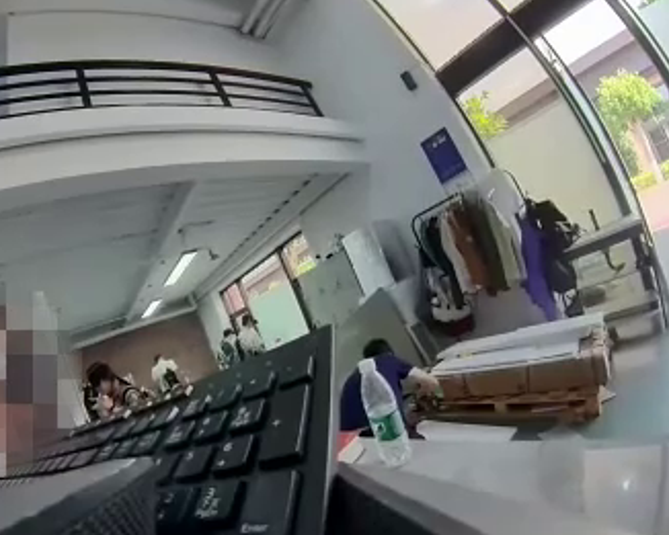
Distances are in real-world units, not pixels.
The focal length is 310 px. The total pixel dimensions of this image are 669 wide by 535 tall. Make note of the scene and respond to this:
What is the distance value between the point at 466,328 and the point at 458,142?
5.423 feet

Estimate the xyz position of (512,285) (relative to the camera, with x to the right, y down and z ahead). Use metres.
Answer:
(1.506, 0.123, 2.626)

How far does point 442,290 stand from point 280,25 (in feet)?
12.024

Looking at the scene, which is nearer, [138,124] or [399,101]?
[138,124]

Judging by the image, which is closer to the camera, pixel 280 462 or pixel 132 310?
pixel 280 462

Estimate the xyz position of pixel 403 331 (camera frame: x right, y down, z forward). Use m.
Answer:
(0.648, 0.574, 2.918)

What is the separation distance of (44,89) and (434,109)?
3.351 metres

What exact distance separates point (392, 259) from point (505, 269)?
1.107 metres

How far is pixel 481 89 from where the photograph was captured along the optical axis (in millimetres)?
2531

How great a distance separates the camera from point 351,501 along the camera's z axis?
81mm

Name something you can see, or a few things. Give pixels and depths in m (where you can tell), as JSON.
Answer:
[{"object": "water bottle", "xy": [382, 413]}, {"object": "keyboard", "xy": [234, 474], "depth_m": 0.090}]

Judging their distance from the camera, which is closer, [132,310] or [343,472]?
[343,472]

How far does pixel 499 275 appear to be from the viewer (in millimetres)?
2687

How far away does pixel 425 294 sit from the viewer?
3.099 meters

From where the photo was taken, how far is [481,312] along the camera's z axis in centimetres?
283.8

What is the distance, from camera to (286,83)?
3.393 meters

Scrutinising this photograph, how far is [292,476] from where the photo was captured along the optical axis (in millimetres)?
88

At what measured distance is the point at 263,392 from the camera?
4.61 inches
